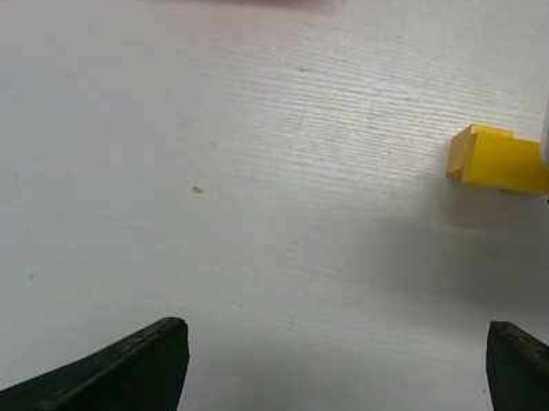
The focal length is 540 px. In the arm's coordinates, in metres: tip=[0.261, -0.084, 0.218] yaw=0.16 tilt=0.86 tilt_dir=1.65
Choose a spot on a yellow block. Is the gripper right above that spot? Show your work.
Yellow block: pixel (488, 156)
Going straight down, the gripper lands at: (321, 288)
Offset right in the image ≈ 0.089 m
Offset up in the image ≈ 0.075 m
Image right, in the arm's axes = (cos(yaw), sin(yaw)) = (cos(0.16), sin(0.16)) = (0.987, 0.159)
Image up, in the arm's axes = (-sin(yaw), cos(yaw)) = (-0.159, 0.987)
Move = offset right * image right + offset up * image up = 0.089 * (0.987, 0.159) + 0.075 * (-0.159, 0.987) = (0.076, 0.088) m
Goal = tip + move = (0.261, -0.084) + (0.076, 0.088) = (0.337, 0.004) m
Length of the move = sqrt(0.076^2 + 0.088^2) = 0.116 m
Lined up (within 0.02 m)? 0.116 >= 0.02, so no
